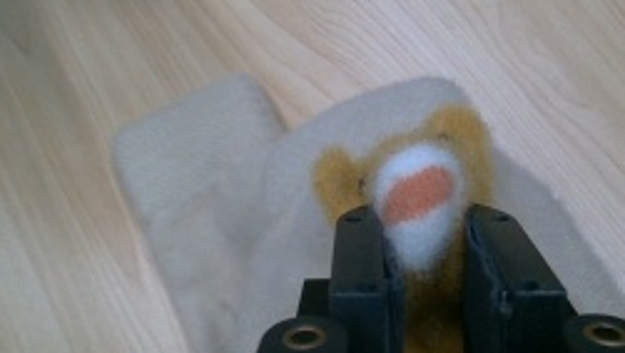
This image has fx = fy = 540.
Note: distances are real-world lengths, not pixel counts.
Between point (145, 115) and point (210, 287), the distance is 0.094 m.
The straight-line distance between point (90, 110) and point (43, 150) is 0.030 m.
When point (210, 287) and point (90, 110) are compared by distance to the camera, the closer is point (210, 287).
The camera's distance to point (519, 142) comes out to 0.263 m.
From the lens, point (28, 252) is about 0.268 m away.
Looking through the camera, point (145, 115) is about 0.284 m away.
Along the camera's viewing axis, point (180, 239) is 0.261 m out.
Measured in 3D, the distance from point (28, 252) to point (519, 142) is 0.242 m.
